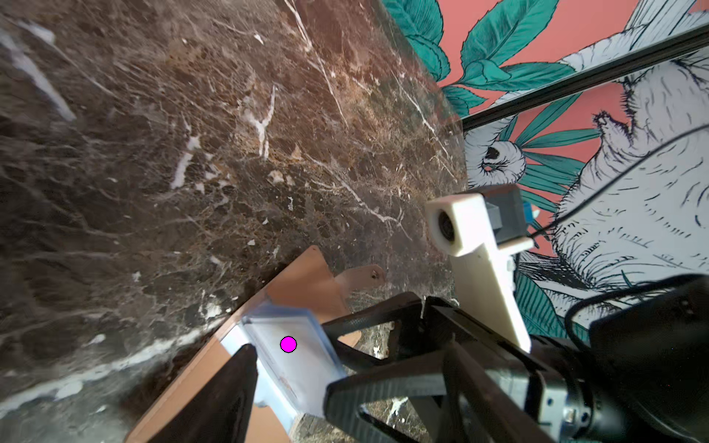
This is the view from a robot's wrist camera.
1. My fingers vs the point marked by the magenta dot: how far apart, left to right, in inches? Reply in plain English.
The horizontal offset in the image from the tool tip to the point marked by the magenta dot is 1.5 inches to the left.
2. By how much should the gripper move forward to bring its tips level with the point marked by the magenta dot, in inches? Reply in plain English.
Measured along the approach axis, the fingertips are short of the point marked by the magenta dot by 1.9 inches.
